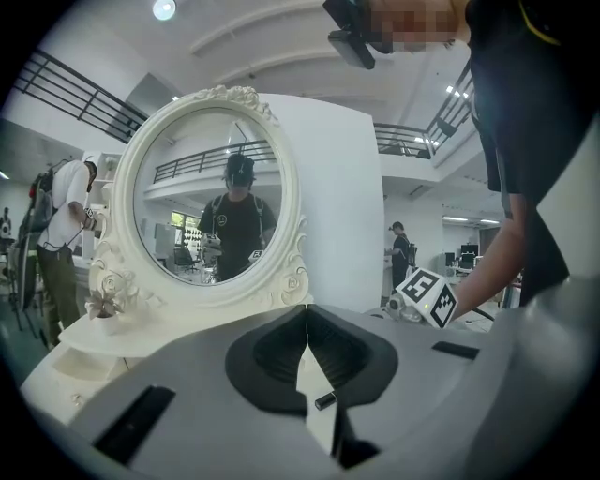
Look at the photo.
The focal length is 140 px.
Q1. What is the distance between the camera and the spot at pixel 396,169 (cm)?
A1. 230.8 cm

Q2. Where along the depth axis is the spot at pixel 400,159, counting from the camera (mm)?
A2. 2289 mm

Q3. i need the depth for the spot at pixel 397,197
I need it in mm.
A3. 3262 mm

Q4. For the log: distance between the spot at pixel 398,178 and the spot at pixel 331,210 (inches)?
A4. 102.0 in

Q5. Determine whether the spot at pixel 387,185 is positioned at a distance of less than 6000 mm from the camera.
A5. yes

